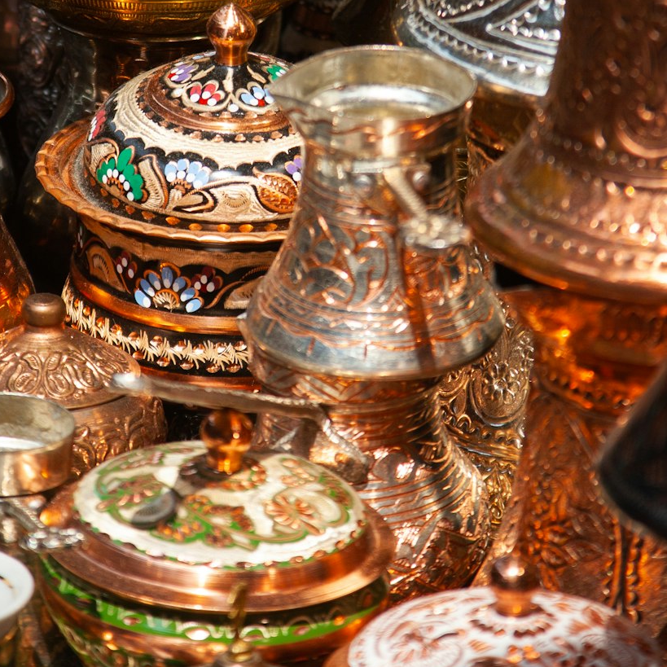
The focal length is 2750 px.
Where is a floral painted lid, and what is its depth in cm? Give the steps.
Pixel: (221, 524)
Opposite edges: (46, 512), (390, 539)
Span in pixels = √((390 - 46)² + (539 - 512)²) = 345 px
Physical span ≈ 12.2 cm
Depth = focal length × physical span / span in pixels = 2750 × 12.2 / 345 = 97.2 cm
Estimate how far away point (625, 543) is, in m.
1.006
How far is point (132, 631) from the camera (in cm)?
96.2
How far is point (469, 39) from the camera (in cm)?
108.8
